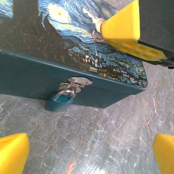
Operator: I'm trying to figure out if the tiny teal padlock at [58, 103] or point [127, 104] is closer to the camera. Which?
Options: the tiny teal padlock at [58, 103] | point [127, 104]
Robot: the tiny teal padlock at [58, 103]
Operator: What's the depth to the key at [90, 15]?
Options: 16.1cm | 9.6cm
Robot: 16.1cm
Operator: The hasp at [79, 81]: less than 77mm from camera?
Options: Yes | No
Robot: No
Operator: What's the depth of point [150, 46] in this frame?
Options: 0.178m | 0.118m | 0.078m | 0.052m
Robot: 0.118m
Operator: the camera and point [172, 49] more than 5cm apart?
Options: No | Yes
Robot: Yes
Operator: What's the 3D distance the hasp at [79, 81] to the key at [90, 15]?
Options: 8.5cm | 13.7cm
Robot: 8.5cm
